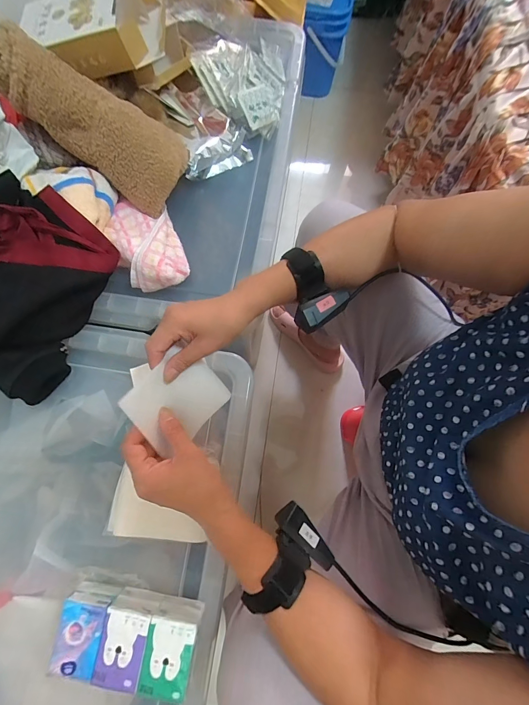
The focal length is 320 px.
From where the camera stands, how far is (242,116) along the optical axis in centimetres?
54.9

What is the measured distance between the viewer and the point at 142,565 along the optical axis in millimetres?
452

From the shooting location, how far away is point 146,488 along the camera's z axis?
0.962ft

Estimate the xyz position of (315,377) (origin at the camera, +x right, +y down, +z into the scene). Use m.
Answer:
(0.138, 0.068, 0.854)

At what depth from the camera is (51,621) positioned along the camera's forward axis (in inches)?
16.63

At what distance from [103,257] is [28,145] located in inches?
8.42

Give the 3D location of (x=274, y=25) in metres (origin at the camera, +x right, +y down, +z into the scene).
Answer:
(0.020, -0.687, 0.661)

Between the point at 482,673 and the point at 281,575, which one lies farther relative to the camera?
the point at 281,575

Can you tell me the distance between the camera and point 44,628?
1.390 feet

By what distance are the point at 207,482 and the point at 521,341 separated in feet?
0.99

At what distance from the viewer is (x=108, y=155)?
45.6cm

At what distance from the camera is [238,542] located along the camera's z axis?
299 mm

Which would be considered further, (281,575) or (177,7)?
(177,7)

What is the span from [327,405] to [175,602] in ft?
1.88

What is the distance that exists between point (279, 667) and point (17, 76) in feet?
2.45

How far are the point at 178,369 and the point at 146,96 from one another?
48.1cm

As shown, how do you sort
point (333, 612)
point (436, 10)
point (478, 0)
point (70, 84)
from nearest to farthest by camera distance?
point (333, 612)
point (70, 84)
point (478, 0)
point (436, 10)

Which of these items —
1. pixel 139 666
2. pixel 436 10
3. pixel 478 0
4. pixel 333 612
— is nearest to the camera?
pixel 333 612

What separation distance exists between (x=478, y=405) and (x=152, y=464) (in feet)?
1.00

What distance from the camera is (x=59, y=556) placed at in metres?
0.42

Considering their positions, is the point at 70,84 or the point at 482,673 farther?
the point at 70,84

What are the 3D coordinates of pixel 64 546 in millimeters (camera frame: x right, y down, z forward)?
(-268, 259, 422)

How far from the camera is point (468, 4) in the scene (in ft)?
1.92
